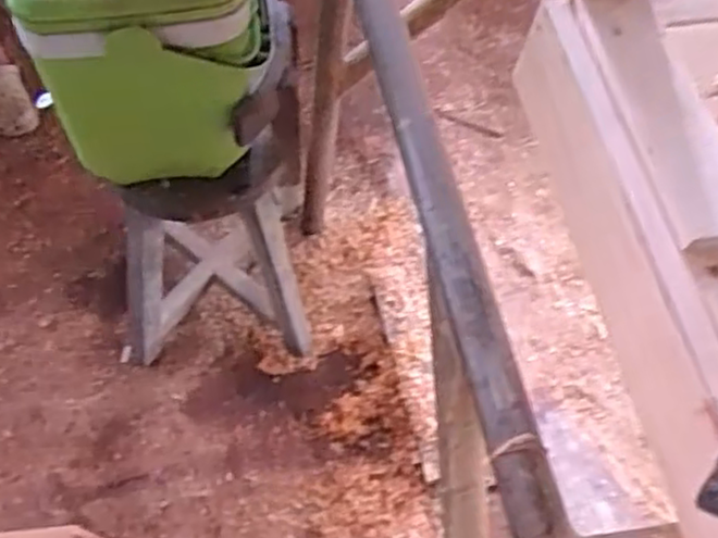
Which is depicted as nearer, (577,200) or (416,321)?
(577,200)

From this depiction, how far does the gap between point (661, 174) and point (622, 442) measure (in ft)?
3.468

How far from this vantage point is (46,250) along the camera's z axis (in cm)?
163.3

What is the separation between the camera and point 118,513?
135.4 cm

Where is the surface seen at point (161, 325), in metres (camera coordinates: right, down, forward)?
(-0.377, 0.107, 1.448)

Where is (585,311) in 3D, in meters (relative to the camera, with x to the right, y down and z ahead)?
(0.457, 0.086, 1.690)

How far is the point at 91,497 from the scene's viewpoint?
135.7 cm

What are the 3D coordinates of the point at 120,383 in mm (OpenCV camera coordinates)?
(-465, 221, 1473)

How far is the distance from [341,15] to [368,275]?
589 millimetres

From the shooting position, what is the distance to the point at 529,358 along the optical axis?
5.248 ft

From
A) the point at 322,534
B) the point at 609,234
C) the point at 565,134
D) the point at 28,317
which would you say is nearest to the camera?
the point at 609,234

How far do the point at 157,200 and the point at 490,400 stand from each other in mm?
594

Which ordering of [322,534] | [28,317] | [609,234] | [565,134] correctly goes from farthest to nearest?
[28,317] > [322,534] > [565,134] > [609,234]

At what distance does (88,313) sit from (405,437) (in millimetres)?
677

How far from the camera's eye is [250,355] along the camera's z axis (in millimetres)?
1540

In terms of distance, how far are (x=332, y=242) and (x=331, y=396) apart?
340 mm

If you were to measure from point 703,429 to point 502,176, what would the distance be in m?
1.340

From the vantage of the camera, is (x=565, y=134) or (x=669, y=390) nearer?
(x=669, y=390)

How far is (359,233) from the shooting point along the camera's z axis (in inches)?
66.91

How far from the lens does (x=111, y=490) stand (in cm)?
136.9

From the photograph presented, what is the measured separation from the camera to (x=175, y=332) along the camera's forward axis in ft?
5.059

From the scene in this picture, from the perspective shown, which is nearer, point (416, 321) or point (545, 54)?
point (545, 54)

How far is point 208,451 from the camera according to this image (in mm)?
1432
